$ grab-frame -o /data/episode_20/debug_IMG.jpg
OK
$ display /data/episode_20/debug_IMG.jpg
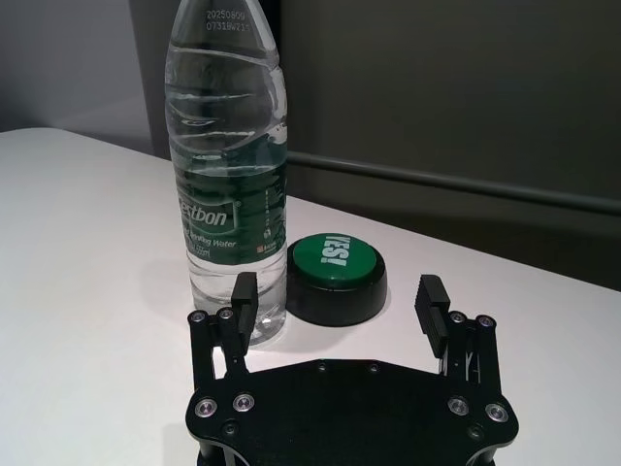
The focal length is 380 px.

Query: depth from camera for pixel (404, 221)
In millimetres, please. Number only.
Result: 949
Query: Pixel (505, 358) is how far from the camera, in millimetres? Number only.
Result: 260
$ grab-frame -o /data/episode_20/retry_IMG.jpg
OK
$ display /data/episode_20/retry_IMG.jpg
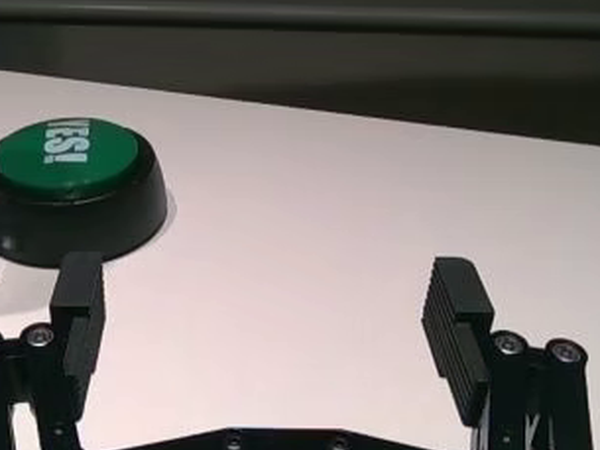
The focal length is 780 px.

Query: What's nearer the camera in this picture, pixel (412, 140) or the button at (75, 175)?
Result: button at (75, 175)
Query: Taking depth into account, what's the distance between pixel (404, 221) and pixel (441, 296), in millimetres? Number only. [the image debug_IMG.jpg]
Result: 812
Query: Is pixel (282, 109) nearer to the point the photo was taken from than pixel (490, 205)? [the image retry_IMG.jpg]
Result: no
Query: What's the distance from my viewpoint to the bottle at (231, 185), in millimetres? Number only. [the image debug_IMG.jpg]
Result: 197
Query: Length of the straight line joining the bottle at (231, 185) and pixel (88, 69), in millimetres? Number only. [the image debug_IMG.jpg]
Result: 570
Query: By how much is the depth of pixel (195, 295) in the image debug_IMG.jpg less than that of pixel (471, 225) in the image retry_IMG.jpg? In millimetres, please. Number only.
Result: 124
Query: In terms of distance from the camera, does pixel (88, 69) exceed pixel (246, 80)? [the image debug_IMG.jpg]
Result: yes
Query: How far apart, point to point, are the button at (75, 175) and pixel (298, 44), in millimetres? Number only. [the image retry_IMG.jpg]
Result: 677
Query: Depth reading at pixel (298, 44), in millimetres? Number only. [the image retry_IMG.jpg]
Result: 962
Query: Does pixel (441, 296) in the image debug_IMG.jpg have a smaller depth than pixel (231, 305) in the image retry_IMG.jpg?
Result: yes
